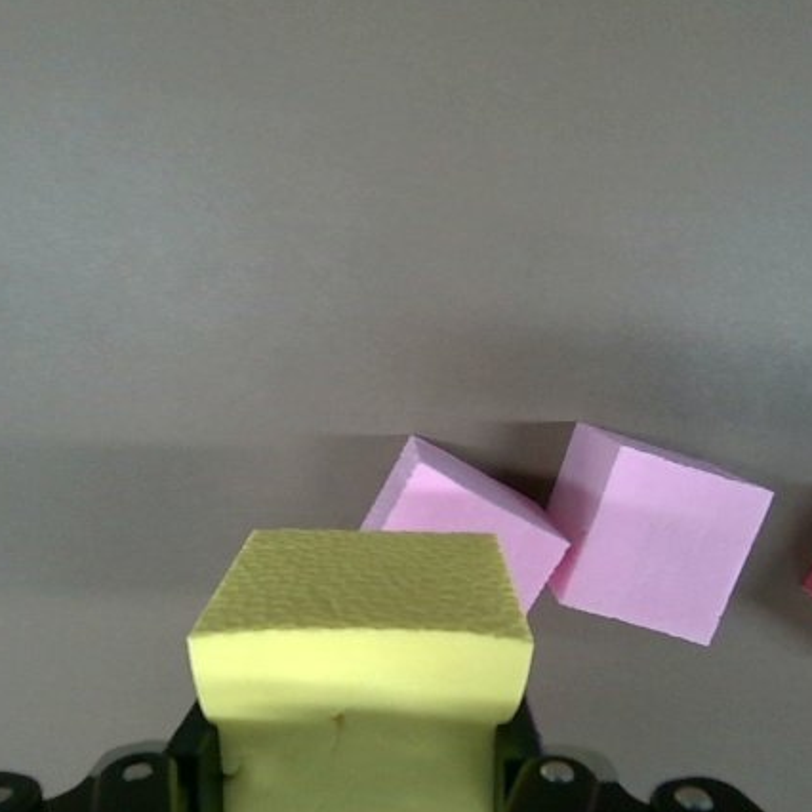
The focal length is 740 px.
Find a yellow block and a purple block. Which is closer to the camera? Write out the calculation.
Yellow block: pixel (361, 656), depth ≈ 12.7 cm
Purple block: pixel (662, 527), depth ≈ 26.6 cm
Compare the depths: 12.7 < 26.6
Answer: yellow block
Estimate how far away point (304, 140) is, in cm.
29.2
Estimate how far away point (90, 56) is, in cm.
28.3
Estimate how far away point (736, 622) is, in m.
0.339
